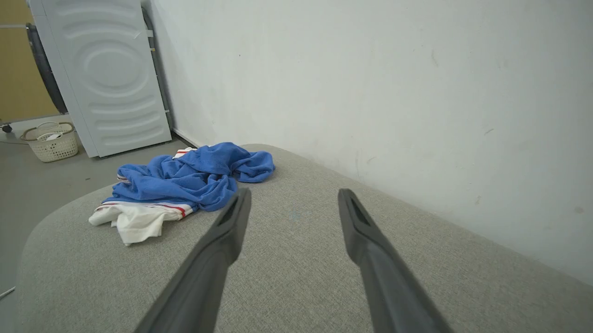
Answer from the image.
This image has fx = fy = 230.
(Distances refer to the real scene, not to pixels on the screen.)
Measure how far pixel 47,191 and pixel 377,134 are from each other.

Roughly 59.3 inches.

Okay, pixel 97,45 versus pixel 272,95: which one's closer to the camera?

Pixel 272,95.

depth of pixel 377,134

Roughly 20.4 inches.

